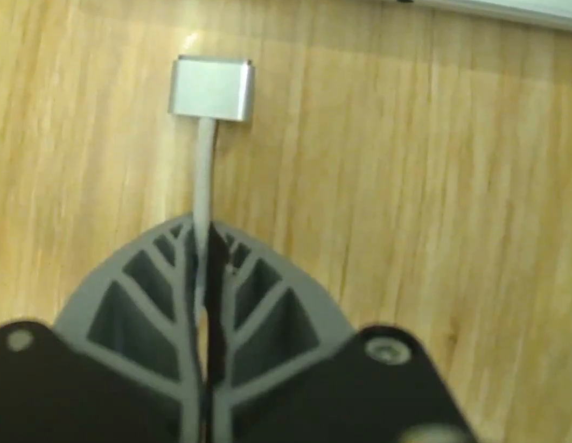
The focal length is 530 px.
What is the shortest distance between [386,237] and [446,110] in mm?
33

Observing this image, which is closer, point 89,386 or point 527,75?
point 89,386

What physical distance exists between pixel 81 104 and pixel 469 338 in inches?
4.22

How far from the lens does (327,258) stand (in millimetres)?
127

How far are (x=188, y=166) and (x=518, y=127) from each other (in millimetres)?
79

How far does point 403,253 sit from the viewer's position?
0.129m

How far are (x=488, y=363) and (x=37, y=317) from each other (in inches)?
4.23

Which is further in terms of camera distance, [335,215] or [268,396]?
[335,215]

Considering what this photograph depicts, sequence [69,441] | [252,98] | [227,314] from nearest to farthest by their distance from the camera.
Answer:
1. [69,441]
2. [227,314]
3. [252,98]

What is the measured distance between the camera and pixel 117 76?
4.50 inches

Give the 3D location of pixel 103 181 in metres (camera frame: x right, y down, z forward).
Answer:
(-0.042, -0.008, 0.118)

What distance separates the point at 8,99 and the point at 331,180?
0.258 ft

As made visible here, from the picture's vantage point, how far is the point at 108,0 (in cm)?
11.1

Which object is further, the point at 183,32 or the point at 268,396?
the point at 183,32

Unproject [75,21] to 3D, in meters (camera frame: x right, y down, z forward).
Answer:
(-0.049, -0.045, 0.111)

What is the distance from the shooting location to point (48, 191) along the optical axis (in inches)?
4.60

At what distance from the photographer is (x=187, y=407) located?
0.073m

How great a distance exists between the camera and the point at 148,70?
11.5 centimetres

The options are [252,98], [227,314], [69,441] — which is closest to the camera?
[69,441]

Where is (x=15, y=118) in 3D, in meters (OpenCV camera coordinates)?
(-0.063, -0.022, 0.113)

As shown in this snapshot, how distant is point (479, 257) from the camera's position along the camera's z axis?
0.131 metres

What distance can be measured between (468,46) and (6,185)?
0.114m

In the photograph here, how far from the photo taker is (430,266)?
0.130 meters
